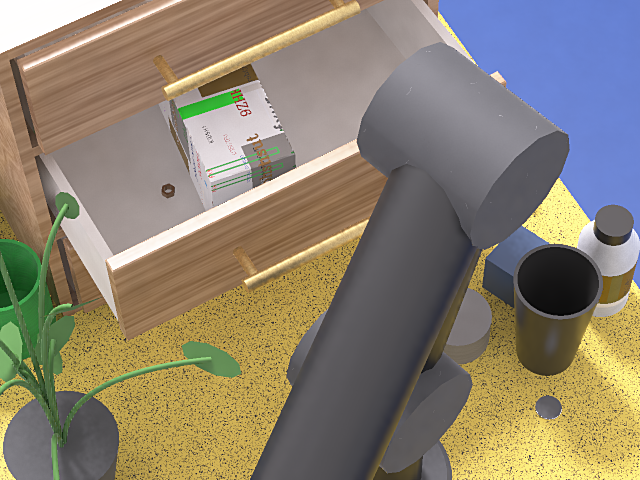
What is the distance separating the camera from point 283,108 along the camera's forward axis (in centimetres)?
138.6

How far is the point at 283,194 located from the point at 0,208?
34.9 centimetres

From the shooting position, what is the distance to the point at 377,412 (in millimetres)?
993

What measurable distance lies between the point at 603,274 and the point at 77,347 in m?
0.427

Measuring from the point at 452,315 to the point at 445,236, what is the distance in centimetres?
11.8

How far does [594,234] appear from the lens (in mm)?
1351

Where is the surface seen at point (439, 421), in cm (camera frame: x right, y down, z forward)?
(8.1, 12.3, 117.7)

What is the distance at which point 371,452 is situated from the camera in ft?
3.266

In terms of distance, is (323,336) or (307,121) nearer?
(323,336)

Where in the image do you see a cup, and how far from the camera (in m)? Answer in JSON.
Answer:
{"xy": [556, 293], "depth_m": 1.373}

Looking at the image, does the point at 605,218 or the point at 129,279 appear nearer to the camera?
the point at 129,279

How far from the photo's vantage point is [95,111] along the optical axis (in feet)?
4.013

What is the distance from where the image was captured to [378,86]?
4.584 feet

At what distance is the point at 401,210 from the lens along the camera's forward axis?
39.55 inches

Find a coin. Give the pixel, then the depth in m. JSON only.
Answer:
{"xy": [548, 407], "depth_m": 1.369}

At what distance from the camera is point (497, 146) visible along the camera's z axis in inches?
38.76

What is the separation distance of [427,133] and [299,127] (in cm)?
38.4

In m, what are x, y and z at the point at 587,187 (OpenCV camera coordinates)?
(0.380, -0.075, 2.463)

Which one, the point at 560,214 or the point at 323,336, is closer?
the point at 323,336
